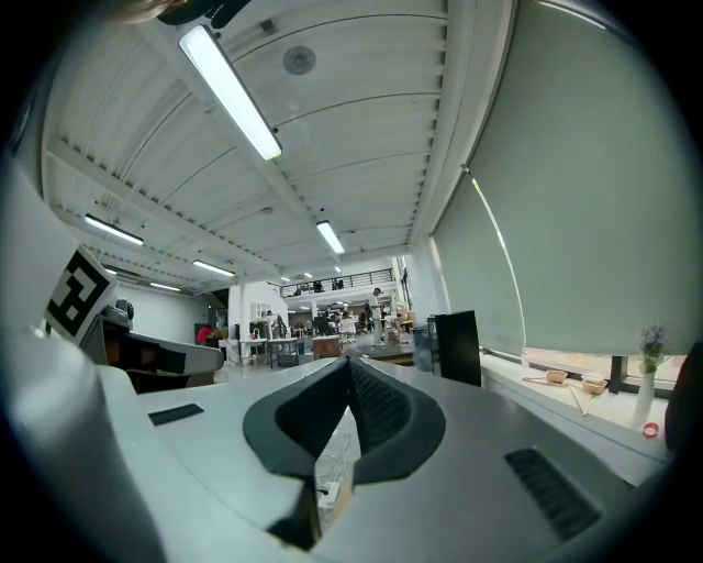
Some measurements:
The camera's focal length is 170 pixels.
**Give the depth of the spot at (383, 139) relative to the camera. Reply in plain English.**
The camera sees the spot at (383, 139) at a depth of 146.6 cm.

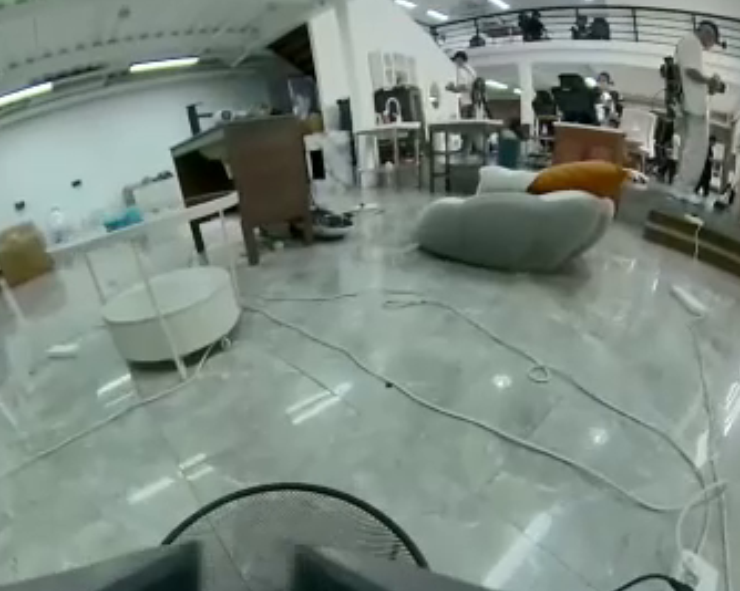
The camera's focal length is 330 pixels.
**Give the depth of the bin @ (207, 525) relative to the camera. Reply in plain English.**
The camera sees the bin @ (207, 525) at a depth of 22.4 cm.

